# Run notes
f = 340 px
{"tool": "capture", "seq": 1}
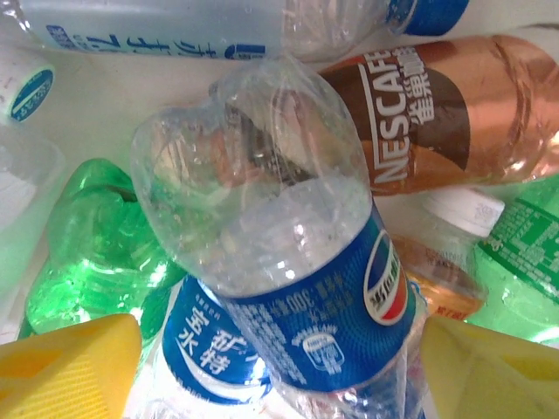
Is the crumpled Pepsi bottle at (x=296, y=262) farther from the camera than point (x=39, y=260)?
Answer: No.
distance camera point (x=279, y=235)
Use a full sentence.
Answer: In this image, the depth of point (x=279, y=235) is roughly 8.0 cm.
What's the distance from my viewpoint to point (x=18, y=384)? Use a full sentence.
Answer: Looking through the camera, point (x=18, y=384) is about 6.0 cm away.
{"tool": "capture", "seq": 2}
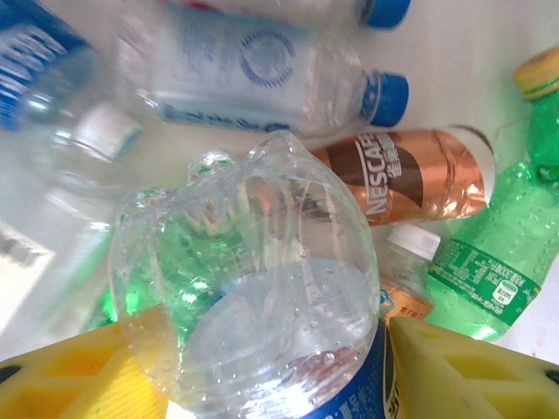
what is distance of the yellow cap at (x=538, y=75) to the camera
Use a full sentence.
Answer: The estimated depth of the yellow cap at (x=538, y=75) from the camera is 21.2 cm.
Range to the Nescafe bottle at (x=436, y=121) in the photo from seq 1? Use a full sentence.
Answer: The depth of the Nescafe bottle at (x=436, y=121) in the photo from seq 1 is 11.5 cm.
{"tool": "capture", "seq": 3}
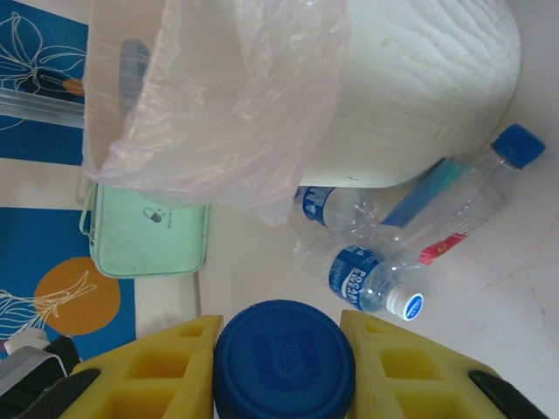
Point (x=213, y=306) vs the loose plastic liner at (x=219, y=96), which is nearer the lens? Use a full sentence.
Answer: In the depth comparison of point (x=213, y=306) and the loose plastic liner at (x=219, y=96), the closer one is the loose plastic liner at (x=219, y=96).
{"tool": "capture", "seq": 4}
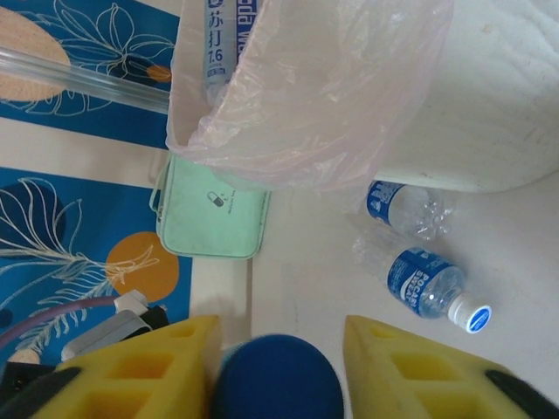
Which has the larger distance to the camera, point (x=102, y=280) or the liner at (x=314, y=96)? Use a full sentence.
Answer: Of the pair point (x=102, y=280) and the liner at (x=314, y=96), the one farther out is point (x=102, y=280).
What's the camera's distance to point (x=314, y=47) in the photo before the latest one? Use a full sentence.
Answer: The camera is separated from point (x=314, y=47) in the photo before the latest one by 14.1 cm.
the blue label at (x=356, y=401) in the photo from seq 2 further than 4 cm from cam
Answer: Yes.
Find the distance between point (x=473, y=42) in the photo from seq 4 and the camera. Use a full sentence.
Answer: Measured from the camera, point (x=473, y=42) in the photo from seq 4 is 17.0 cm away.
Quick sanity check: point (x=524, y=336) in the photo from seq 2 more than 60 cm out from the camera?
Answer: No.
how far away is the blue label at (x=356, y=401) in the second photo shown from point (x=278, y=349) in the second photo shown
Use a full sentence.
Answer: The vector from point (x=278, y=349) in the second photo shown to the blue label at (x=356, y=401) in the second photo shown has a length of 2.0 cm.
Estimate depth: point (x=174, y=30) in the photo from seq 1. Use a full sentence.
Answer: The camera is separated from point (x=174, y=30) in the photo from seq 1 by 10.0 cm.
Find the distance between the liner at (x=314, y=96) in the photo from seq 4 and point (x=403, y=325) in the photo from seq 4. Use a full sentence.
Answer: The segment joining the liner at (x=314, y=96) in the photo from seq 4 and point (x=403, y=325) in the photo from seq 4 has a length of 35.2 cm.
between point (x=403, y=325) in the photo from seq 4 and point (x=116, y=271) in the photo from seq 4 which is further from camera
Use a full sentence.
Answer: Of point (x=403, y=325) in the photo from seq 4 and point (x=116, y=271) in the photo from seq 4, the one with the larger depth is point (x=116, y=271) in the photo from seq 4.
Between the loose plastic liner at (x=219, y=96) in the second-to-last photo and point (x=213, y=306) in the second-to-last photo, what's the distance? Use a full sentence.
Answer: A straight line from the loose plastic liner at (x=219, y=96) in the second-to-last photo to point (x=213, y=306) in the second-to-last photo would be 66.0 cm long.
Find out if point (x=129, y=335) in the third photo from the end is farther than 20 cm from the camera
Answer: No.
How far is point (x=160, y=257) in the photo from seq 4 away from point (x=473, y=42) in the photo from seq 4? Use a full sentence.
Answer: The 3D distance between point (x=160, y=257) in the photo from seq 4 and point (x=473, y=42) in the photo from seq 4 comes to 75.6 cm.
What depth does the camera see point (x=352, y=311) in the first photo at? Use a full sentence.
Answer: The z-distance from the camera to point (x=352, y=311) in the first photo is 8.9 cm.
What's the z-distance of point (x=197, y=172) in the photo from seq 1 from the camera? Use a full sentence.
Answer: The depth of point (x=197, y=172) in the photo from seq 1 is 8.5 cm.
